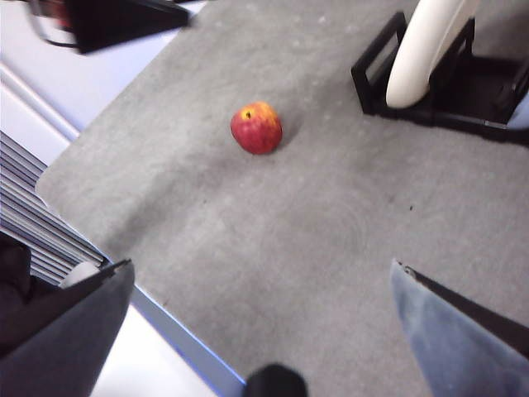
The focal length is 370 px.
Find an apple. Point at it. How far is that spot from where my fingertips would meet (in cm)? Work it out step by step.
Where the fingertips would meet: pixel (270, 269), depth: about 13.4 cm
Apple: pixel (256, 124), depth: about 52.9 cm
Forward = object depth - fingertip depth = 52.9 - 13.4 = 39.5 cm
Right of the fingertips: about -2.0 cm
Down from the fingertips: about -13.0 cm
Straight-line distance = sqrt(forward^2 + right^2 + down^2) = sqrt(39.5^2 + (-2.0)^2 + (-13.0)^2) = 41.6 cm
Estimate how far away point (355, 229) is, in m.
0.436
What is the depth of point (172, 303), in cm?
48.7
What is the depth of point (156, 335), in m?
0.475
